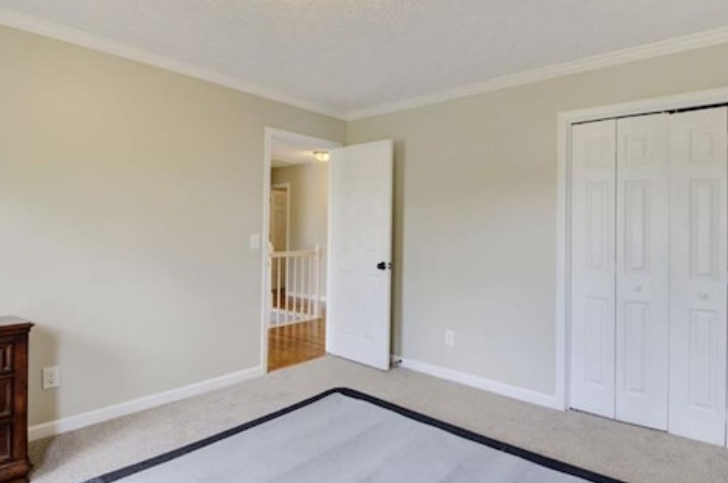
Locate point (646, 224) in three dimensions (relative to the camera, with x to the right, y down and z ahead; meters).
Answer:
(1.76, -0.11, 2.64)

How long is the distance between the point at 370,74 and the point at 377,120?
35.5 inches

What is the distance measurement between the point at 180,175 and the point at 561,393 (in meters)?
3.05

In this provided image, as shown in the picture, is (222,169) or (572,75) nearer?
(572,75)

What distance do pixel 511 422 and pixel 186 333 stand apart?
232 cm

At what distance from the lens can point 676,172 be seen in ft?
8.27

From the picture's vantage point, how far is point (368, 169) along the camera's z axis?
4.02m

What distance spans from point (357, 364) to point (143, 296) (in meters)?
1.87

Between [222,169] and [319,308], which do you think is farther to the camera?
[319,308]

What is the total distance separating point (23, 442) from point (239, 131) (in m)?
2.31

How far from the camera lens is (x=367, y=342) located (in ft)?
13.2

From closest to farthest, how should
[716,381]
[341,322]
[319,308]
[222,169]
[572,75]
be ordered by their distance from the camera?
[716,381] → [572,75] → [222,169] → [341,322] → [319,308]

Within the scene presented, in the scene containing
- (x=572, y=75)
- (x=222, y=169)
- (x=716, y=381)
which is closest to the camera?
(x=716, y=381)

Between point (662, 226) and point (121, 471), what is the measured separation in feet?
9.87

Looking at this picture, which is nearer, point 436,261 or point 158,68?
point 158,68

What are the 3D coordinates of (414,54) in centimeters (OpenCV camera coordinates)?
(34, -122, 285)

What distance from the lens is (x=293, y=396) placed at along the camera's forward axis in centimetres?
326

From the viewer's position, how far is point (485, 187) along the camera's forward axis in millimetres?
3371

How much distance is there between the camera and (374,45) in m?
2.74

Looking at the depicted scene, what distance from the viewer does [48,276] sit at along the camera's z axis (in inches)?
106

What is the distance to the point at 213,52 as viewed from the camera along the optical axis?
2951 mm

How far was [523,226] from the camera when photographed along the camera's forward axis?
315 centimetres

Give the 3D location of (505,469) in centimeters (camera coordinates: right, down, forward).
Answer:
(55, 89, 171)
